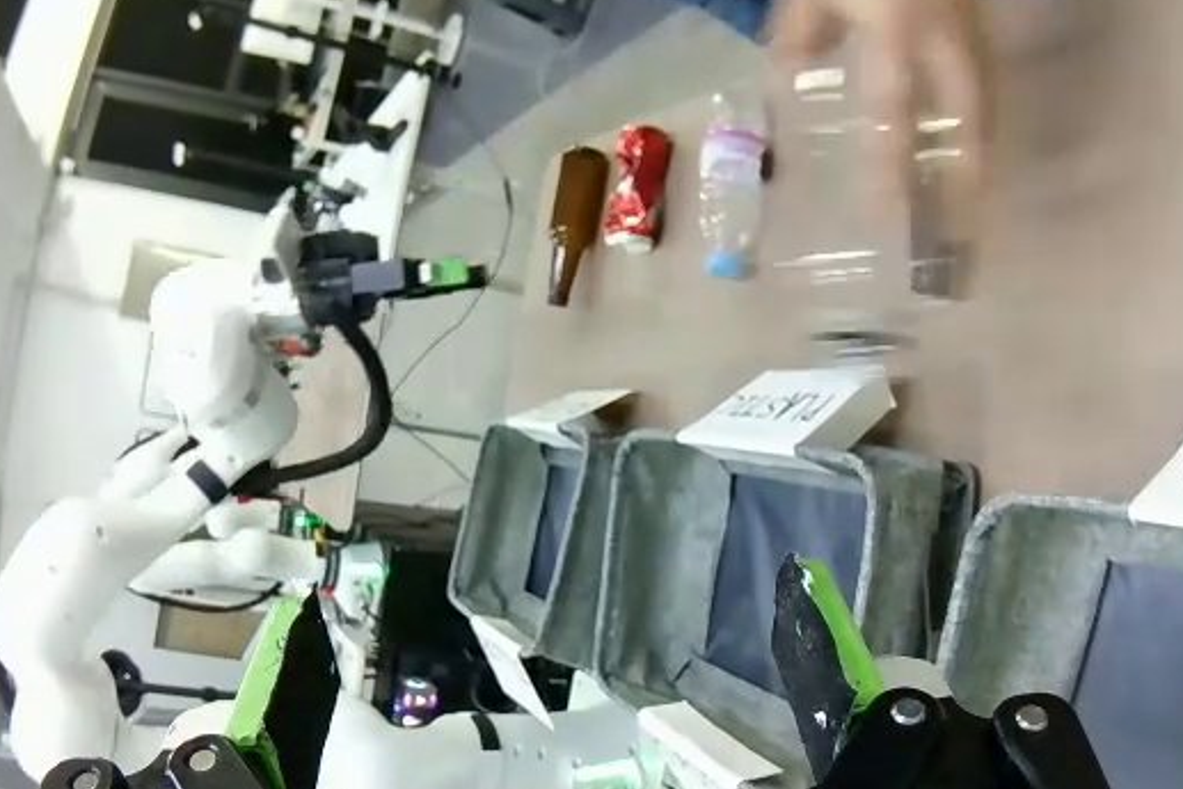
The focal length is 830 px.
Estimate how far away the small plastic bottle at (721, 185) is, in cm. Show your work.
Physical span ~ 5.3 cm
Opposite edges: (700, 184), (760, 189)
Span in pixels = sqrt((760 - 700)**2 + (189 - 184)**2) = 60 px
Depth = focal length * physical span / span in pixels = 830 * 5.3 / 60 = 73.3 cm
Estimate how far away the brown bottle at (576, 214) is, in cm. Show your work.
Physical span ~ 19.4 cm
Opposite edges: (560, 304), (588, 149)
Span in pixels = sqrt((588 - 560)**2 + (304 - 149)**2) = 158 px
Depth = focal length * physical span / span in pixels = 830 * 19.4 / 158 = 101.9 cm
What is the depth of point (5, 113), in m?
3.667
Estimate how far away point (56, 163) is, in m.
4.918
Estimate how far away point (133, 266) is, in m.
5.259
